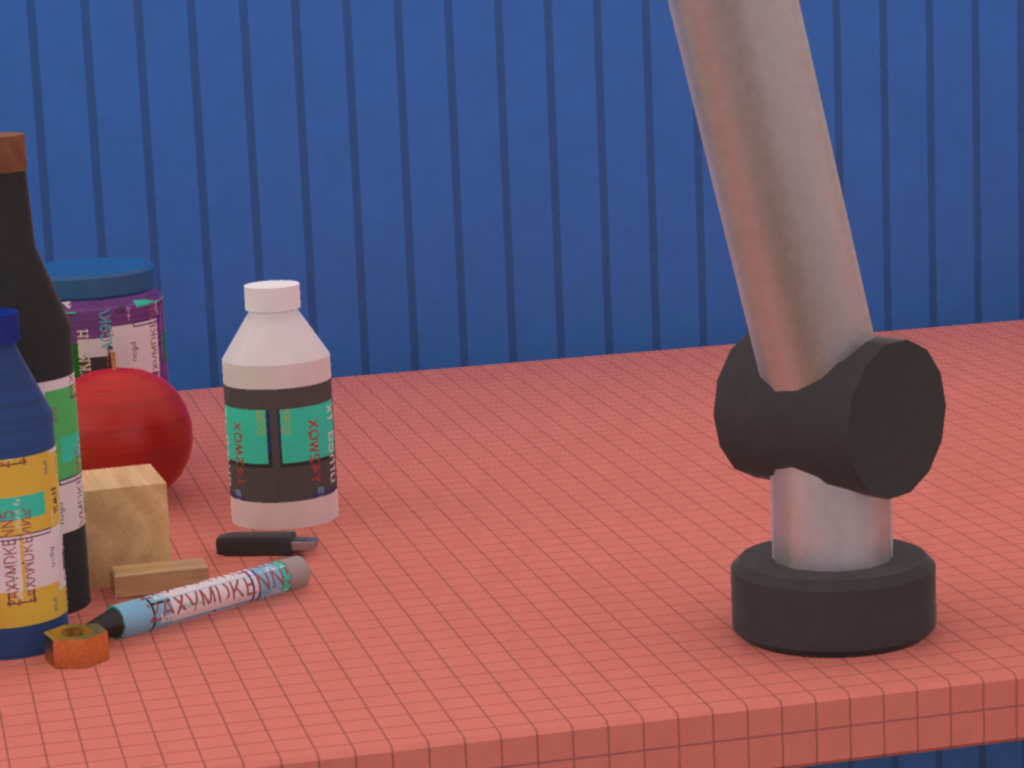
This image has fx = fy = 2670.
Between the cube at 124,519 and the bottle at 279,415, what's the distance?
It comes to 13 centimeters.
The nut at 76,646 — depth?
Around 120 centimeters.
Can you tell how far the USB stick at 263,543 is from the camera?
138 centimeters or so.
